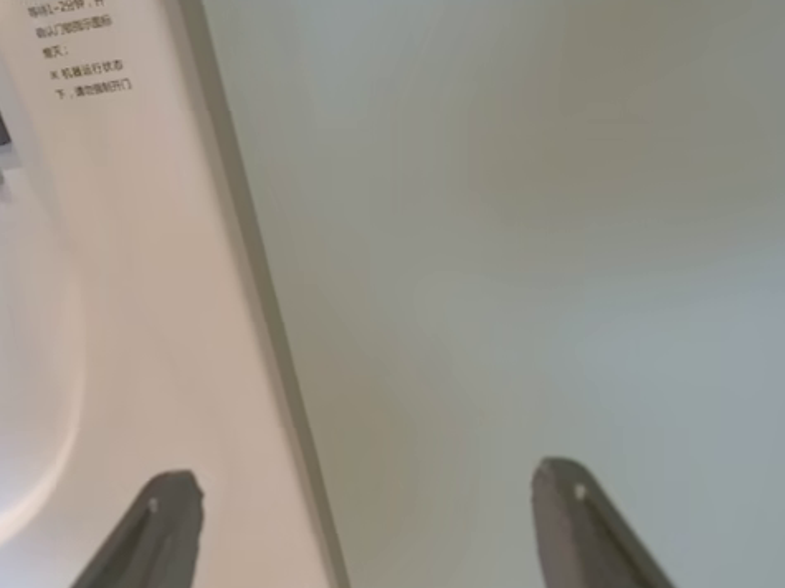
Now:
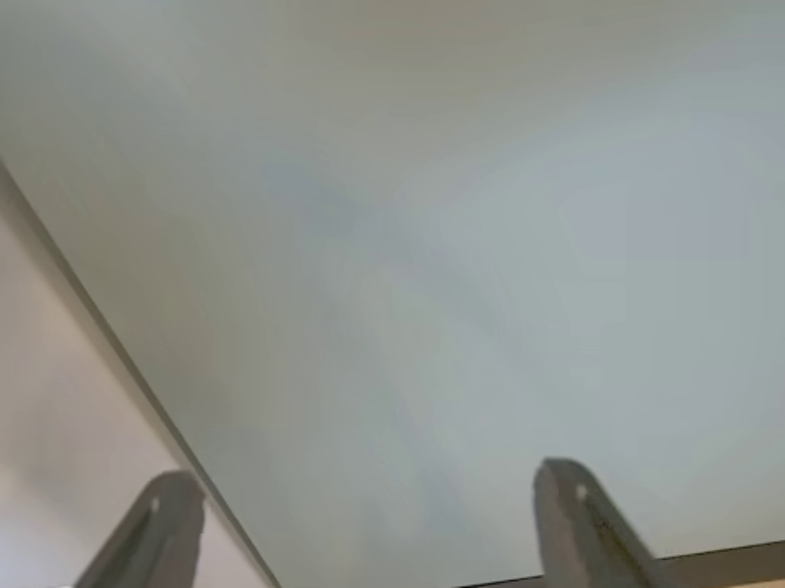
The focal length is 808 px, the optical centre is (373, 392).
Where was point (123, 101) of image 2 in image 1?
[395, 317]
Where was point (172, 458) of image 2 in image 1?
[324, 572]
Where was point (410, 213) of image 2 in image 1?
[590, 436]
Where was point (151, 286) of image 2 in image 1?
[365, 449]
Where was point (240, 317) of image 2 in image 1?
[428, 487]
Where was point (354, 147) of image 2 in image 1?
[560, 381]
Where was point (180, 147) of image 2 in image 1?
[426, 356]
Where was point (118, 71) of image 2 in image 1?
[399, 297]
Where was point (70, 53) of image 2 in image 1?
[369, 279]
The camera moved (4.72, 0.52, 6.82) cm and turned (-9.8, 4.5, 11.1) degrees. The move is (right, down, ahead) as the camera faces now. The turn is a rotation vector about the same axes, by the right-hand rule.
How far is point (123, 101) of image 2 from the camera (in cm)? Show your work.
Same point in image 1: (395, 317)
Lens distortion: small
With the camera's turn undone = (395, 317) rotated by (9.8, -4.5, -11.1) degrees = (302, 178)
Shift in x = 302 − 123 = 179 px
Pixels from centre = 302 − 373 = -71 px
Depth = (focal length × move right − pixels from centre × move ahead) / shift = (808 × 4.72 − (-71) × 6.82) / 179 = (3813.76 − (-484.22)) / 179 = 4297.98 / 179 = 24.0 cm
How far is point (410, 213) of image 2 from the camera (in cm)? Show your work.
Same point in image 1: (590, 436)
Lens distortion: small
With the camera's turn undone = (590, 436) rotated by (9.8, -4.5, -11.1) degrees = (516, 262)
Shift in x = 516 − 410 = 106 px
Pixels from centre = 516 − 373 = 143 px
Depth = (focal length × move right − pixels from centre × move ahead) / shift = (808 × 4.72 − 143 × 6.82) / 106 = (3813.76 − 975.26) / 106 = 2838.5 / 106 = 26.8 cm
